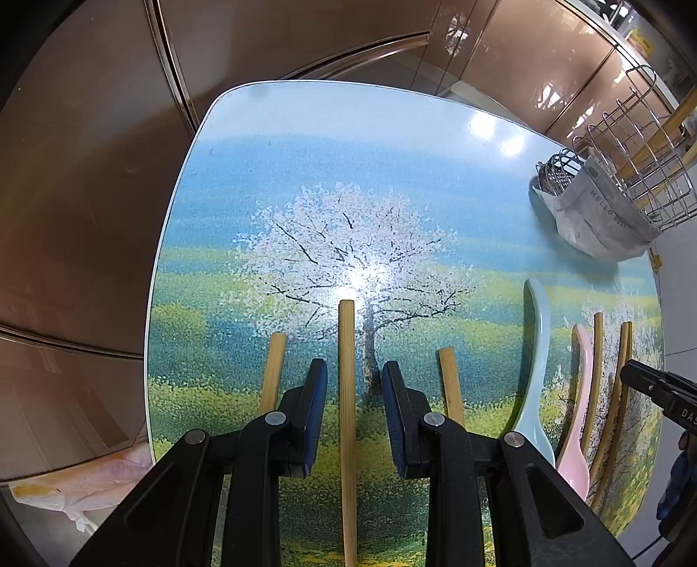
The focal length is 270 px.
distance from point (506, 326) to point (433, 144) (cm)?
14.6 cm
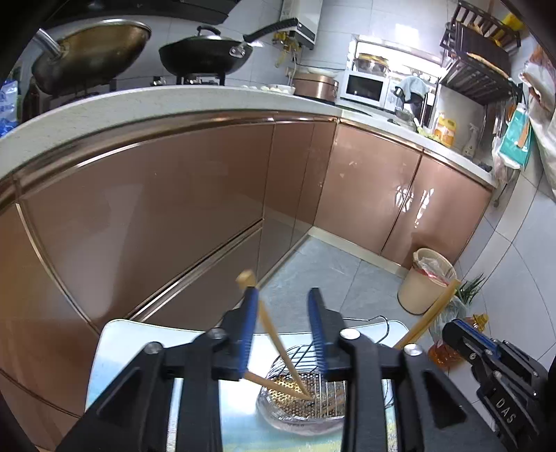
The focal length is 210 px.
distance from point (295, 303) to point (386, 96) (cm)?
142.3 cm
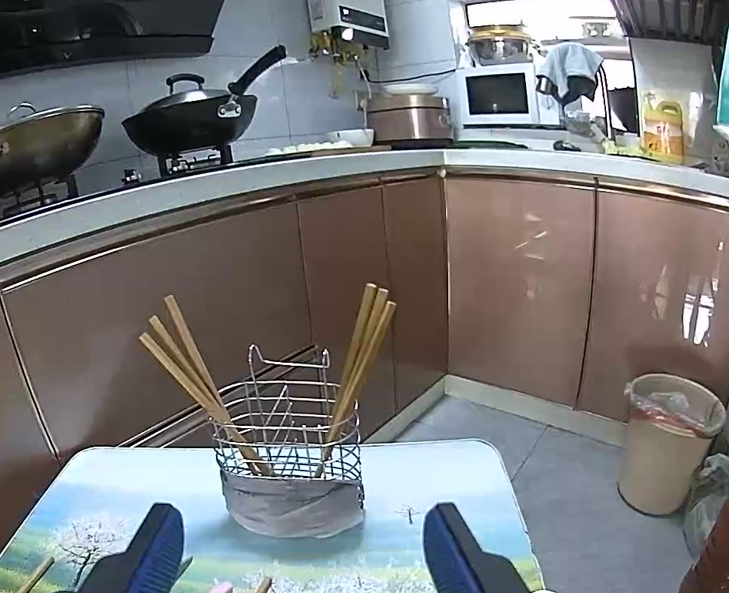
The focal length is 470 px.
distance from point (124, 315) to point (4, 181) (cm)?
36.6 cm
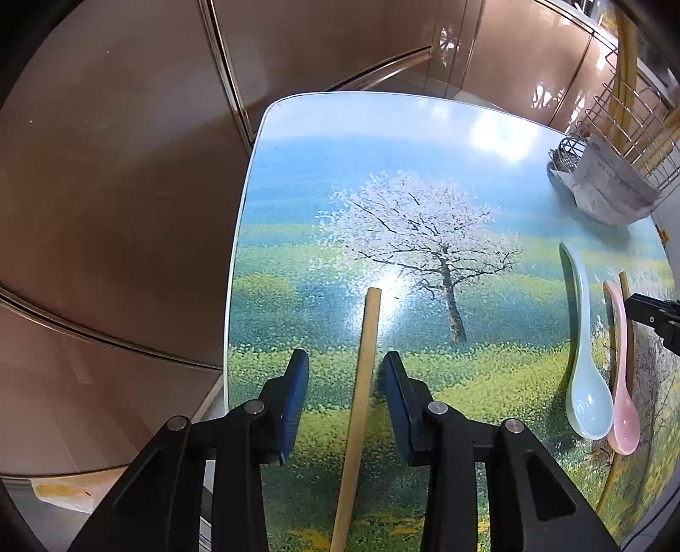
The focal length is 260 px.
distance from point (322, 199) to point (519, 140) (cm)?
23.0 cm
